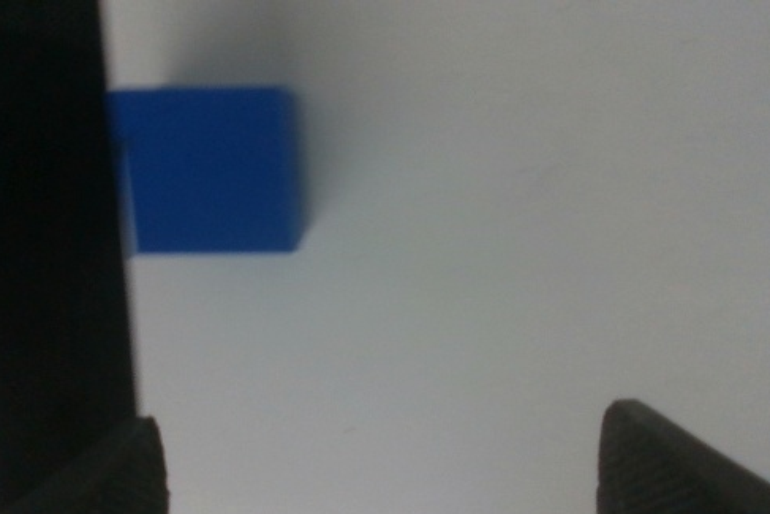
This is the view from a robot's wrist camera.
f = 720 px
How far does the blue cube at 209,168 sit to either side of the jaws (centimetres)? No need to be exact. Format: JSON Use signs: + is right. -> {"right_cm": -5}
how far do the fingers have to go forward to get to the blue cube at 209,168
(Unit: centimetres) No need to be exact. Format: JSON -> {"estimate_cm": 10}
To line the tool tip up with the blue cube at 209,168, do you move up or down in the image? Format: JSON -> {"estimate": "up"}
